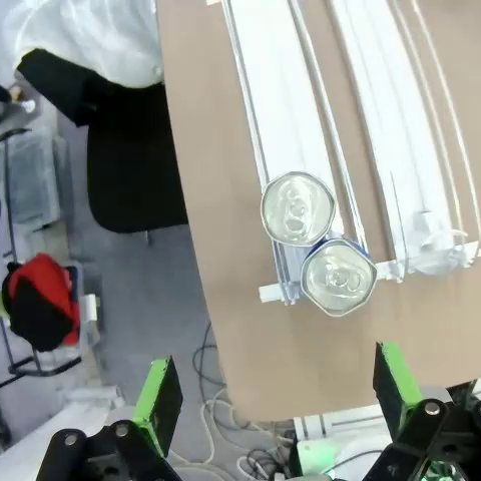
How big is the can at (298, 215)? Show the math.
Physical span ~ 5.0 cm
Edges: (298, 171), (298, 246)
Span in the image = 246 - 171 = 75 px
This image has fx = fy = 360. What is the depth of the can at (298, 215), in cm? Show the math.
Distance = focal length * physical span / span in the image = 360 * 5.0 / 75 = 24.0 cm
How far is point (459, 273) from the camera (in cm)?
36.3
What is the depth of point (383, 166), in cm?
36.3
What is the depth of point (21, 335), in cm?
123.9
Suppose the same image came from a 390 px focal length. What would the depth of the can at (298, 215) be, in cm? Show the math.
Distance = focal length * physical span / span in the image = 390 * 5.0 / 75 = 26.0 cm
